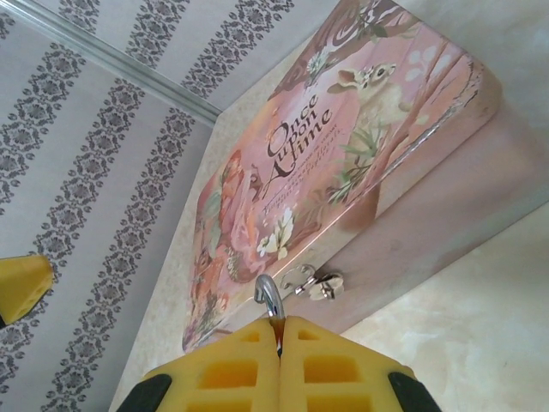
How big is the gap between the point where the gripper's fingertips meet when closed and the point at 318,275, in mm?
91

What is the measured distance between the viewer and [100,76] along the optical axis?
0.753 m

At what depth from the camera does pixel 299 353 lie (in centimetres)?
7.1

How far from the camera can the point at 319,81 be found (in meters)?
0.225

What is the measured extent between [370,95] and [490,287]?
0.115 metres

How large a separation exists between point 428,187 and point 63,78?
814 millimetres

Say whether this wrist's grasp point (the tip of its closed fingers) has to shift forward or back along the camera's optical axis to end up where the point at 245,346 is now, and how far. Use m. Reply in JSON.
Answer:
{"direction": "back", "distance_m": 0.019}

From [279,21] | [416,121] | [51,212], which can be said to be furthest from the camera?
[51,212]

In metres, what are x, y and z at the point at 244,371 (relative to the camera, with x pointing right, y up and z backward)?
(-0.006, -0.034, -0.071)

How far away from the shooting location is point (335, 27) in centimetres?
23.6

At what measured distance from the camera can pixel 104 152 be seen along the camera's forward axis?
29.23 inches

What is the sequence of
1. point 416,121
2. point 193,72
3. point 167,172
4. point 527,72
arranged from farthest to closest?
1. point 167,172
2. point 193,72
3. point 527,72
4. point 416,121

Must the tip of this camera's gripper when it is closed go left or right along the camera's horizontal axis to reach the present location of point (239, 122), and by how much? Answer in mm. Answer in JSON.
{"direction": "left", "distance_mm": 68}

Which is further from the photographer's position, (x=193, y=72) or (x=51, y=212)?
(x=193, y=72)

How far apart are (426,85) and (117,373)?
0.796 meters

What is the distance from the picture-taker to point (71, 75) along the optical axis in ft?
2.368

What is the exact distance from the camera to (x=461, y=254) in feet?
0.612

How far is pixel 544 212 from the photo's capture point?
16.3 centimetres

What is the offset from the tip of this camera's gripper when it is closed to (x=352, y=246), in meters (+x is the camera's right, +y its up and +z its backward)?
(0.038, 0.017, -0.075)

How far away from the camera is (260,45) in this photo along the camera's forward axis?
0.627 metres

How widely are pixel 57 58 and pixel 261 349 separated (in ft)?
2.823

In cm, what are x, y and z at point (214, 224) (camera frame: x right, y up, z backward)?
(-5.0, -1.2, -28.5)

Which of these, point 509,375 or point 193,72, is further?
point 193,72

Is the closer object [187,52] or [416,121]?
[416,121]

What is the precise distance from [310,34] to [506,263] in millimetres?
481

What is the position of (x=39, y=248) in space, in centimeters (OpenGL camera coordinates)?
(-46.5, -7.7, -66.1)

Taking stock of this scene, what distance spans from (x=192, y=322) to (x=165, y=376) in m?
0.194
